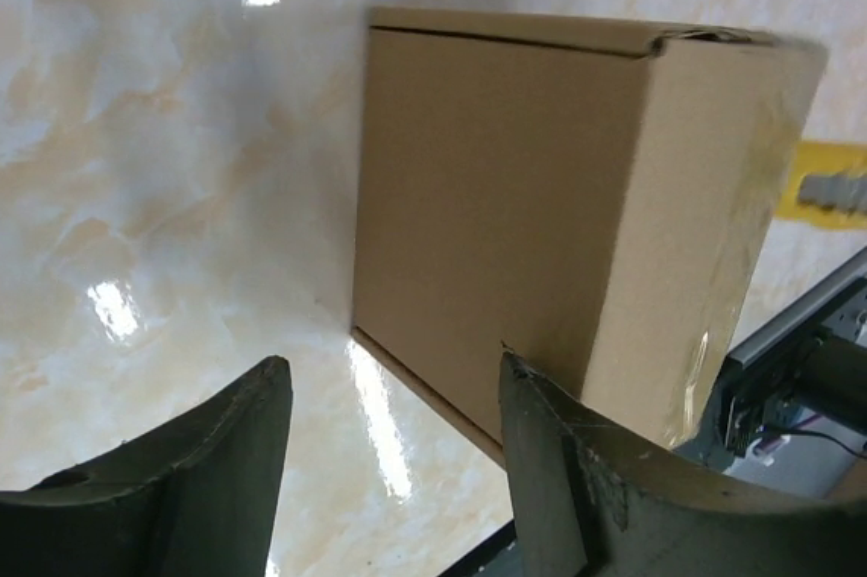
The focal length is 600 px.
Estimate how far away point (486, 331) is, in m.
0.155
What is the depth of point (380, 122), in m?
0.183
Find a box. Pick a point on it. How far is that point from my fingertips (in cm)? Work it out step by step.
Where the fingertips would meet: pixel (392, 370), depth ≈ 14.9 cm
Box: pixel (574, 175), depth ≈ 12.2 cm
Forward = object depth − fingertip depth = 12.2 − 14.9 = -2.7 cm
Right of the fingertips ≈ 3.7 cm
Down from the fingertips ≈ -4.4 cm
Total distance = √(forward² + right² + down²) = √((-2.7)² + 3.7² + (-4.4)²) = 6.4 cm
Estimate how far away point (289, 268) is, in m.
0.198
